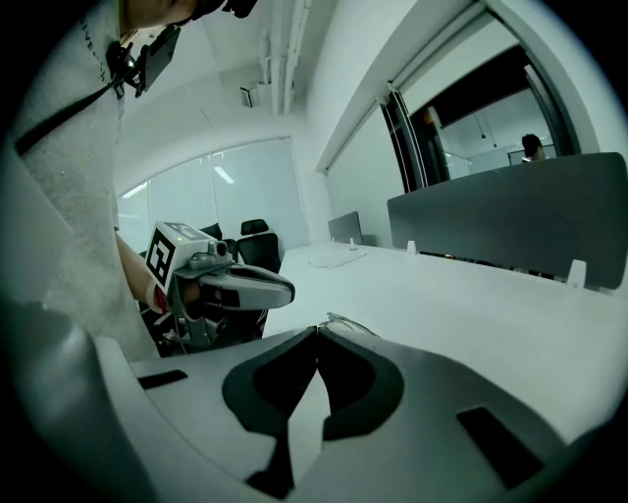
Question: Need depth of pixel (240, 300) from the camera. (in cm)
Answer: 14.0 cm or so.

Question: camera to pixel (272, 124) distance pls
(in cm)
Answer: Approximately 181.8 cm.

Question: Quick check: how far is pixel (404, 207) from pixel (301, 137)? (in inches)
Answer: That's roughly 85.5 in.

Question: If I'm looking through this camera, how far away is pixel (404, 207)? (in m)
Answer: The camera is 0.579 m from pixel (404, 207).

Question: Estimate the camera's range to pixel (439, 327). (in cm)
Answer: It's about 18.4 cm away.

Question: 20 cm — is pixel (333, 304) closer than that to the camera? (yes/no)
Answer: no

